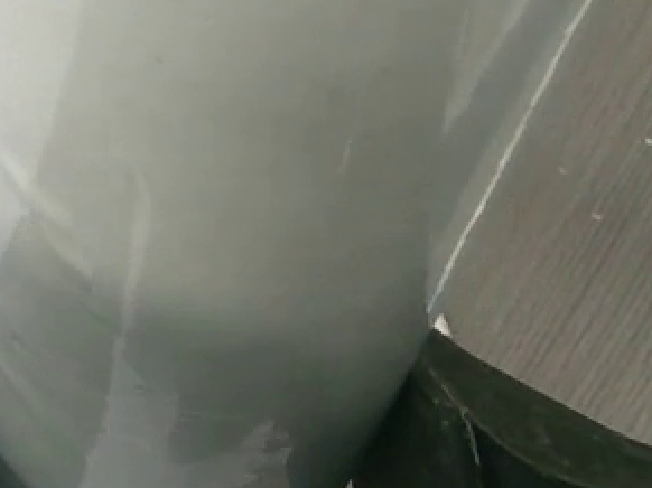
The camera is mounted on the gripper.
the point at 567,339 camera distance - 0.342 m
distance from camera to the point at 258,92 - 0.062 m
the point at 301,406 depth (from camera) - 0.092 m
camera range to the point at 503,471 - 0.079 m
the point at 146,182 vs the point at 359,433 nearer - the point at 146,182
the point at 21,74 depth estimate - 0.064 m
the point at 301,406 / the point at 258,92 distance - 0.041 m
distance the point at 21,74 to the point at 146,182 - 0.013 m
